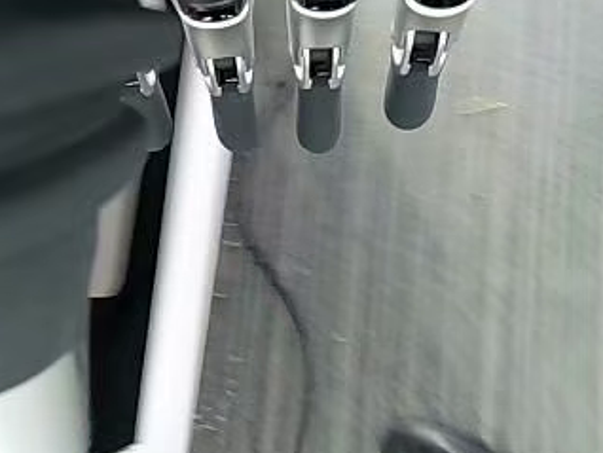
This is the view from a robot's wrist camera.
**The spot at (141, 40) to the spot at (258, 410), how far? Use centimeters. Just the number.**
66.5

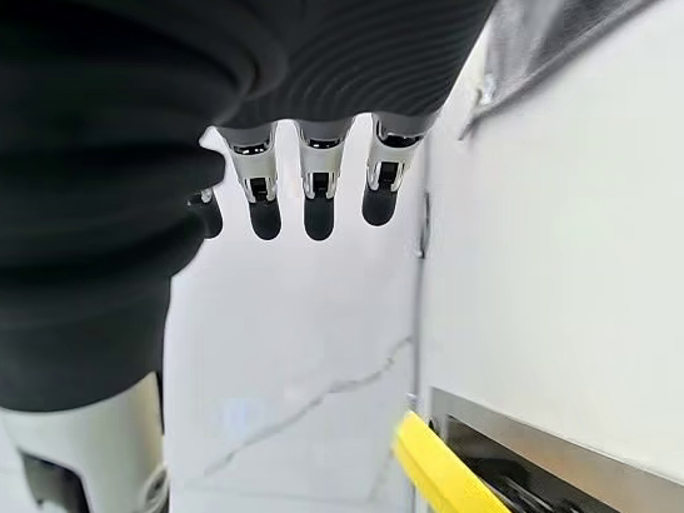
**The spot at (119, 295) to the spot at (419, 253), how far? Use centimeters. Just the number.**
60.5

